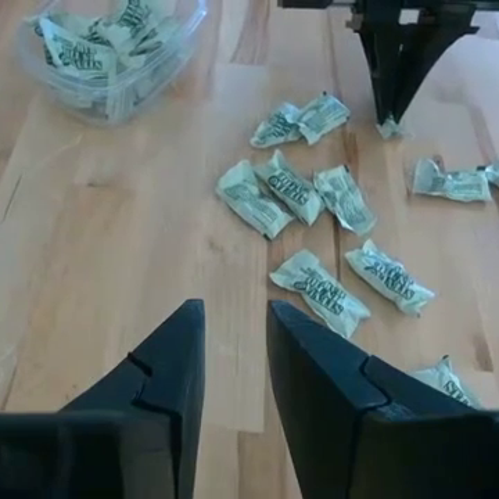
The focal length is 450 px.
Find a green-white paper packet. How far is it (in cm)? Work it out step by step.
Location: (302, 276)
Opposite edges: (285, 261), (357, 327)
Span in the image = sqrt((357 - 285)^2 + (327 - 261)^2) = 98 px
True span ≈ 5.6 cm
Depth = focal length * true span / span in the image = 450 * 5.6 / 98 = 25.7 cm
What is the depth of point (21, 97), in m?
0.34
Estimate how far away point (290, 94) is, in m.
0.36
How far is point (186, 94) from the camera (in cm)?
35.0
